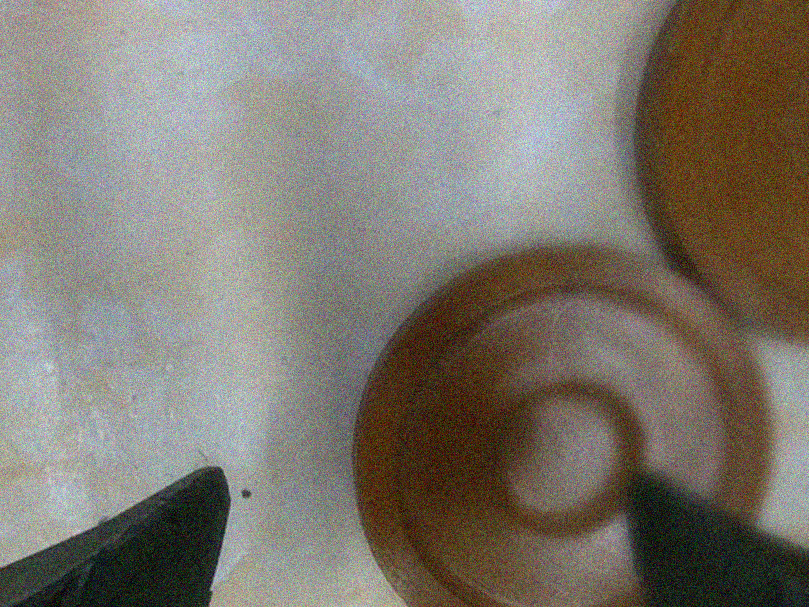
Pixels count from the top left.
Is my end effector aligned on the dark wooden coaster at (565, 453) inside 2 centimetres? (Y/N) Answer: N
